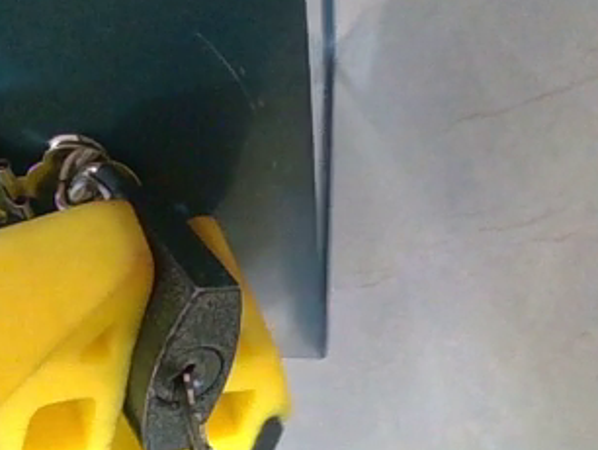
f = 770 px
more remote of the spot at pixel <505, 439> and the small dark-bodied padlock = The spot at pixel <505, 439>
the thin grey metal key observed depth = 0.112 meters
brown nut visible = No
